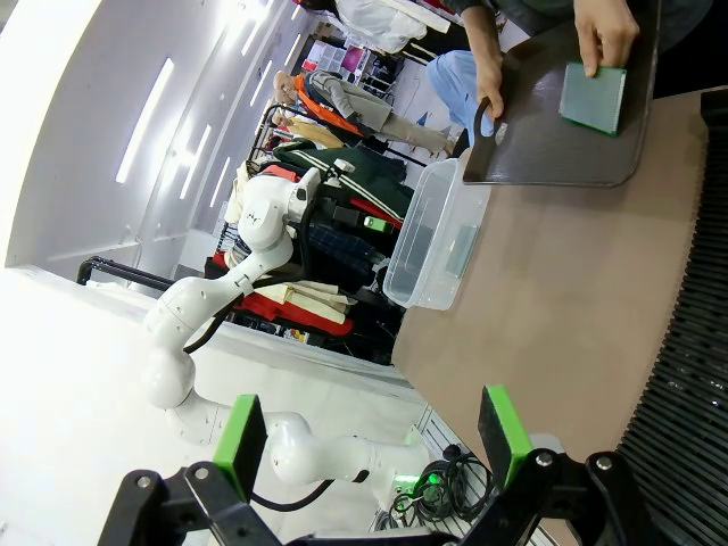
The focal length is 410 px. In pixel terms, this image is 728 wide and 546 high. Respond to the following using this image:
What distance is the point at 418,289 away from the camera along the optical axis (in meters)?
0.80

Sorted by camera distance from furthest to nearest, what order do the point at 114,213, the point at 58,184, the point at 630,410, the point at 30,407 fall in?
the point at 114,213 > the point at 58,184 > the point at 30,407 > the point at 630,410

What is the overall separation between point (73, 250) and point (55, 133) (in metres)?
1.01

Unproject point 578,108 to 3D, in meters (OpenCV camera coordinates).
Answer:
(0.275, -0.222, 0.445)

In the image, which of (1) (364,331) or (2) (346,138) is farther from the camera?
(2) (346,138)

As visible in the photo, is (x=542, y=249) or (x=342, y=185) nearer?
(x=542, y=249)

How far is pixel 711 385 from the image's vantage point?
270mm

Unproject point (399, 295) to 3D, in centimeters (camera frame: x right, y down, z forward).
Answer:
(8.0, 3.1, 93.7)

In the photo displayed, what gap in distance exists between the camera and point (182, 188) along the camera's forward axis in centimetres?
502.3

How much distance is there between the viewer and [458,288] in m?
0.85

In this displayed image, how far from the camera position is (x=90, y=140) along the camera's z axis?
208.6cm

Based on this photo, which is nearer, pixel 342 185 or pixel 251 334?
pixel 342 185

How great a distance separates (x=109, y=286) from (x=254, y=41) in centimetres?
493.9

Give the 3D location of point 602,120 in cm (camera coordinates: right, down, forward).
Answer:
(28.4, -19.3, 40.6)

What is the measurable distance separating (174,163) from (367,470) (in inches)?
171.40

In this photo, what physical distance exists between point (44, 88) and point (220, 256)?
1.35m

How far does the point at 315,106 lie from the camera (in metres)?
3.22

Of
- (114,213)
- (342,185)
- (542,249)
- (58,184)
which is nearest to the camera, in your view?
(542,249)

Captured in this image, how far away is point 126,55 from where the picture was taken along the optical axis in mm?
2050

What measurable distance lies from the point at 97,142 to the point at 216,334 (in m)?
1.56

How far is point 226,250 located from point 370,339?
100.5 cm

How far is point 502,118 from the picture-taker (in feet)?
2.19

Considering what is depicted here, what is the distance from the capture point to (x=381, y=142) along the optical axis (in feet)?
12.28
